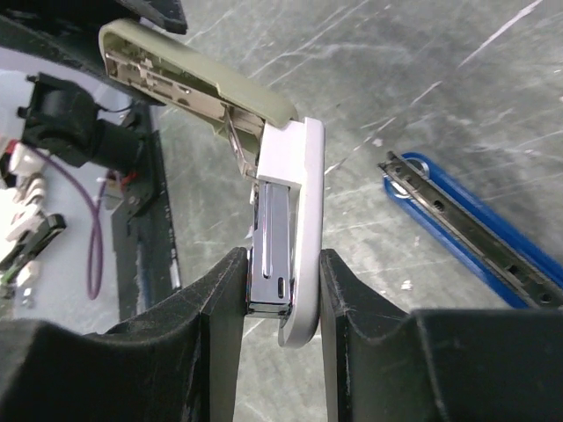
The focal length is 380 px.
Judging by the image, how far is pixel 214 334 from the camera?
0.093 m

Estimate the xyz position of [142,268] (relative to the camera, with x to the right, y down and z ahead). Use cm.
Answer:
(-16.7, 7.0, 46.9)

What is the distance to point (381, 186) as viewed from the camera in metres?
0.281

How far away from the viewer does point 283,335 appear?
0.448 ft

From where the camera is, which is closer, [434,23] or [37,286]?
[434,23]

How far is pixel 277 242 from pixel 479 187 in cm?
15.7

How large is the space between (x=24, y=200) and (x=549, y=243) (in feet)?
3.082

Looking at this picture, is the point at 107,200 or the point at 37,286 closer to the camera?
the point at 107,200

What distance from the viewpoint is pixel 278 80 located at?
399 millimetres

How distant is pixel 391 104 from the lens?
0.294 metres

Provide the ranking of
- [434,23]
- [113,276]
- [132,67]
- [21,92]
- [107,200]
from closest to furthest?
1. [132,67]
2. [434,23]
3. [21,92]
4. [113,276]
5. [107,200]

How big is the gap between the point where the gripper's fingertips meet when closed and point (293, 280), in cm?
1.4

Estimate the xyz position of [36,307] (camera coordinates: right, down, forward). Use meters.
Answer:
(-0.424, 0.167, 0.678)

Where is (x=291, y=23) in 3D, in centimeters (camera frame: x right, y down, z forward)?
(1.1, -20.4, 41.1)

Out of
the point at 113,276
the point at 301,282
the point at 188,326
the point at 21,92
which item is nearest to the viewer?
the point at 188,326

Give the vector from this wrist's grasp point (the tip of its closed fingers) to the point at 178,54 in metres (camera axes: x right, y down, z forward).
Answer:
(-0.048, -0.089, 0.025)

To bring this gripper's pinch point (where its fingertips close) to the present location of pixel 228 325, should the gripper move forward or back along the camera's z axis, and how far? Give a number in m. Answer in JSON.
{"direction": "back", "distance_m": 0.037}

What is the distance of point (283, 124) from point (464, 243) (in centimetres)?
12.1

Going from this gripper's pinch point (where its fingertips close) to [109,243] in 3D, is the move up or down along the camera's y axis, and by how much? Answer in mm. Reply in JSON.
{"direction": "down", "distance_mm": 28}

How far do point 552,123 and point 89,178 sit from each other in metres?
0.660

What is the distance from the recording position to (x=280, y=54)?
40.8 cm

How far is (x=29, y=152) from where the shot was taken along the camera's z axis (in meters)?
0.854

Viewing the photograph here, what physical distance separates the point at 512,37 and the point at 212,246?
311 mm

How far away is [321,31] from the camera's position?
0.374 m

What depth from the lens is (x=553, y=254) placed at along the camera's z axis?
197 mm

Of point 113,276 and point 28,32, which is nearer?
point 28,32

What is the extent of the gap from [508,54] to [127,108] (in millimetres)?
559
